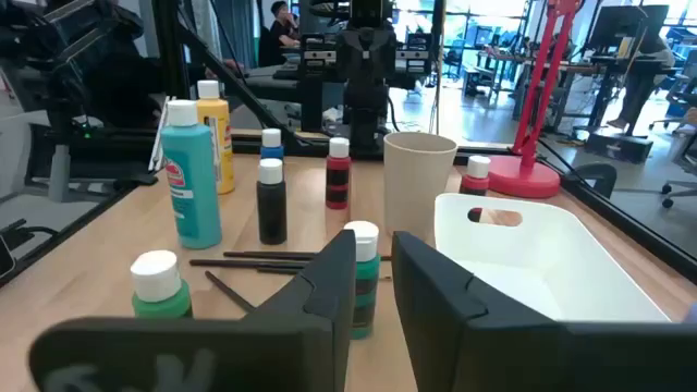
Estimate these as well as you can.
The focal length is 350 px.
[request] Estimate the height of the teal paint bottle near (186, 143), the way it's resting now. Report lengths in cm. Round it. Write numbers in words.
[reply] Sixteen centimetres
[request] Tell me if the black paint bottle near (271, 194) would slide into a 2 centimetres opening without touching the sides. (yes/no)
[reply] No
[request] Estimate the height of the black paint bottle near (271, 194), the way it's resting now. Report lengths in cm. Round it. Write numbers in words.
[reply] Ten centimetres
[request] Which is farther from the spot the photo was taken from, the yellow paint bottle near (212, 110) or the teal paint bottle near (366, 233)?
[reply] The yellow paint bottle
